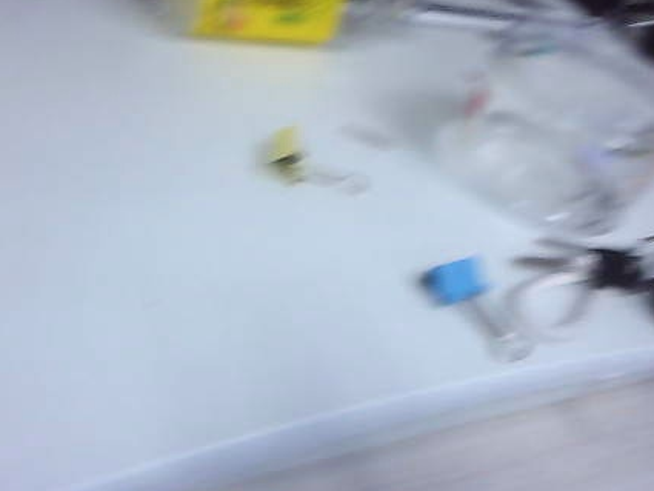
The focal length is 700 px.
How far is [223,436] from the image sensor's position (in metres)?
0.208

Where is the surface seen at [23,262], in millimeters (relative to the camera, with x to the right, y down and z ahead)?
(-103, 6, 238)

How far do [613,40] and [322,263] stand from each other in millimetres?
438

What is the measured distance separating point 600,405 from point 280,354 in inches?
7.70

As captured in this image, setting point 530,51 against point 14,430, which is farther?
point 530,51

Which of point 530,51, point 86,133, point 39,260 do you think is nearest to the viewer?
point 39,260

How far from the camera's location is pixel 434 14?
1.673 ft

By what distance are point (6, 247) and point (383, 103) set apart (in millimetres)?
224

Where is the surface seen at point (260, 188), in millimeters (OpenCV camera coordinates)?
(-29, -25, 306)

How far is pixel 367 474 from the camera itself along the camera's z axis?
0.920 ft

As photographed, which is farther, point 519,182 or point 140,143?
point 519,182

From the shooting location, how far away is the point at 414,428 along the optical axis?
28.6 centimetres

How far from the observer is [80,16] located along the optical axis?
375mm

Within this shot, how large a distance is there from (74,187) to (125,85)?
8.3 centimetres

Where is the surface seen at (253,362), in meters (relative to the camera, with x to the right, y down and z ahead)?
(-0.025, 0.039, 0.232)

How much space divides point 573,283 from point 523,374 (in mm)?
67

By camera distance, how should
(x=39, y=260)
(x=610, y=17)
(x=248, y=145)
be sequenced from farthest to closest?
1. (x=610, y=17)
2. (x=248, y=145)
3. (x=39, y=260)

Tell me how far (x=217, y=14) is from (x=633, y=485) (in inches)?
12.29

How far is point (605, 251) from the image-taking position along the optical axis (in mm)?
321

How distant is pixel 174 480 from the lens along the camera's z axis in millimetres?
200

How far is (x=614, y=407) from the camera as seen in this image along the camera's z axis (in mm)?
353

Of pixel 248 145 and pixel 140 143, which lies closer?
pixel 140 143

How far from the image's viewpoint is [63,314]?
0.226 metres
